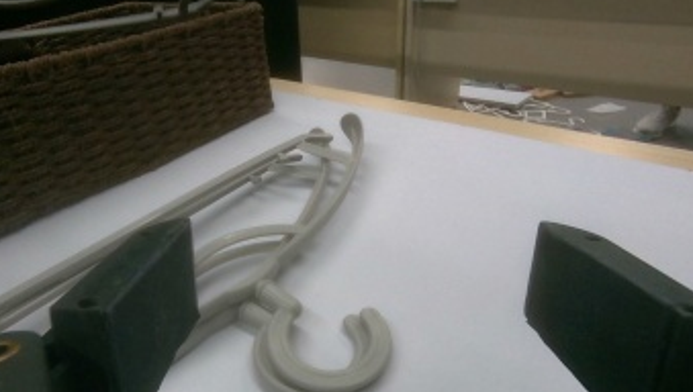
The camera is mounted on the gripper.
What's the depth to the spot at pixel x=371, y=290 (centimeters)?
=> 27.6
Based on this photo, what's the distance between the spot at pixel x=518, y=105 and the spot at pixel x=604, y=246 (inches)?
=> 95.3
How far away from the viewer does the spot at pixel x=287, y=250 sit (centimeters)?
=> 29.9
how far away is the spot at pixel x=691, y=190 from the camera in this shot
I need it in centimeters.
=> 36.3
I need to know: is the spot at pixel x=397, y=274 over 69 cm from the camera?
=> no
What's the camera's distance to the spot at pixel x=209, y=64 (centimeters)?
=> 45.8
